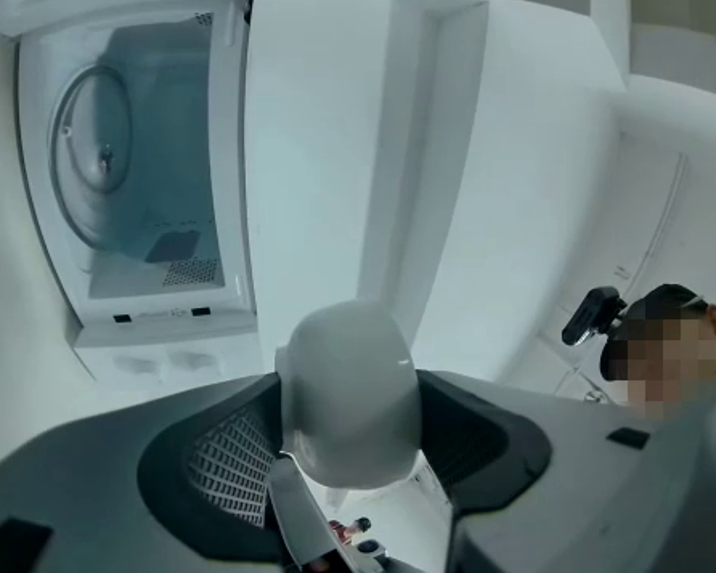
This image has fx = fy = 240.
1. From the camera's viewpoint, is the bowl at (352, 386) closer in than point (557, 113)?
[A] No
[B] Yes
[B] Yes
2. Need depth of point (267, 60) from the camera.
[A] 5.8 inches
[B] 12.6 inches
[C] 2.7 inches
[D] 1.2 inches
[B] 12.6 inches
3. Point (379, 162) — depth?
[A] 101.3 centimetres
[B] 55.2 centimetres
[B] 55.2 centimetres
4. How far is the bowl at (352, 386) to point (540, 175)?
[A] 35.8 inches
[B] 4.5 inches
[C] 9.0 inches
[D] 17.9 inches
[A] 35.8 inches
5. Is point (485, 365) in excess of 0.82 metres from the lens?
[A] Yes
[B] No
[A] Yes
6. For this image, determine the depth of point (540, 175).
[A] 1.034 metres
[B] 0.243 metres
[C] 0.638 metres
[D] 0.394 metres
[C] 0.638 metres
